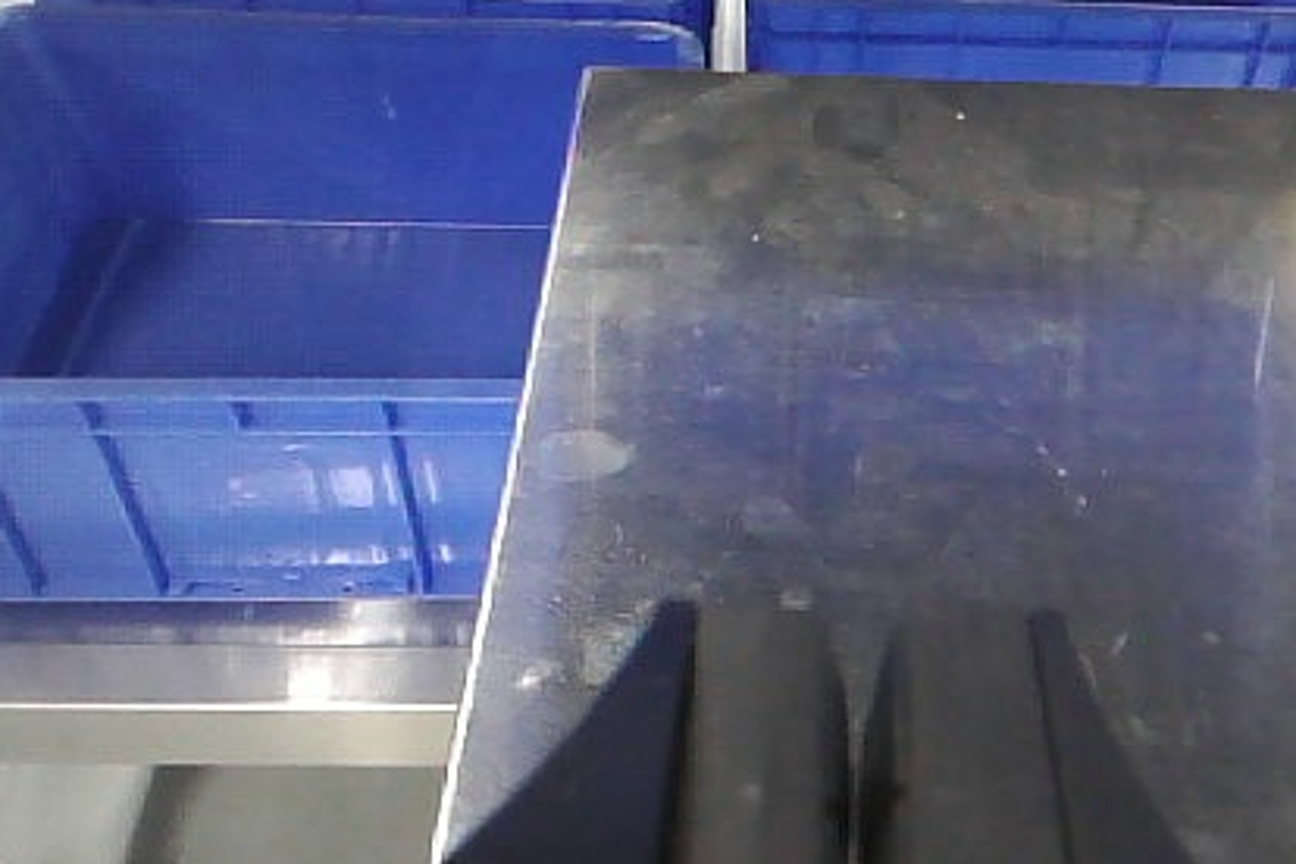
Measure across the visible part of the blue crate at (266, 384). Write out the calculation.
Real size ≈ 34.2 cm
Opposite edges: (260, 596), (277, 17)
Size in the image = √((277 − 260)² + (596 − 17)²) = 579 px
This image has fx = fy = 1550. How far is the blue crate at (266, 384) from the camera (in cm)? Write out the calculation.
Depth = focal length × real size / size in the image = 1550 × 34.2 / 579 = 91.6 cm
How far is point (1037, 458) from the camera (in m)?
0.39
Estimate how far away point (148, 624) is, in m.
0.81
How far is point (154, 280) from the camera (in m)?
0.97
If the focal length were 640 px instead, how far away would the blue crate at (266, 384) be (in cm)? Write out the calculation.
Depth = focal length × real size / size in the image = 640 × 34.2 / 579 = 37.8 cm
